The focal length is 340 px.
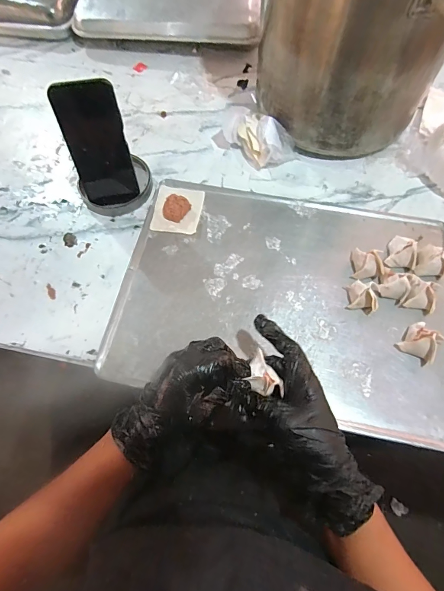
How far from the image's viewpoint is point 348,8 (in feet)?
1.439

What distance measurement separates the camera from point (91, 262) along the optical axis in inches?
20.10

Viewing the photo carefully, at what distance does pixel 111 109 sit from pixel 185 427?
41.5 cm

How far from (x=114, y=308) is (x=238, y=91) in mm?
495

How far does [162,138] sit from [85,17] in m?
0.338

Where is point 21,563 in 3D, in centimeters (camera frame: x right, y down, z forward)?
(-16.2, 21.6, 27.7)

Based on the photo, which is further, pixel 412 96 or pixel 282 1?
pixel 412 96

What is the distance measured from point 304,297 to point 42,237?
411 mm

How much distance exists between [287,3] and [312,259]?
33.4 cm

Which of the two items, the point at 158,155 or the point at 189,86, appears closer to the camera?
the point at 158,155

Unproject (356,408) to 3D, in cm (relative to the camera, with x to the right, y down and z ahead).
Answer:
(16.2, 13.6, 41.4)

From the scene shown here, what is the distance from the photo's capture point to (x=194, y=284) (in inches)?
19.36

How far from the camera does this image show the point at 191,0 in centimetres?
70.4

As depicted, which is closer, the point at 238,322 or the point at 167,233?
the point at 238,322

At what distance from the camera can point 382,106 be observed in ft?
1.609

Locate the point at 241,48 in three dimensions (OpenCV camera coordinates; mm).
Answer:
(41, -518, 720)

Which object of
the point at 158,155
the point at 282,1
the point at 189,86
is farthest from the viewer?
the point at 189,86

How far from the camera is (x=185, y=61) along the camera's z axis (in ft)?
2.347

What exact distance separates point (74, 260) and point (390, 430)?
481 millimetres

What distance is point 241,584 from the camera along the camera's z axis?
22.0 cm

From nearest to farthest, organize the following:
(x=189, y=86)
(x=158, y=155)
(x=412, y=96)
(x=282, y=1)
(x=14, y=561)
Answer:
(x=14, y=561)
(x=282, y=1)
(x=412, y=96)
(x=158, y=155)
(x=189, y=86)

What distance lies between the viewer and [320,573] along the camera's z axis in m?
0.237

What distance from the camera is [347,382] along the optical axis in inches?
16.87
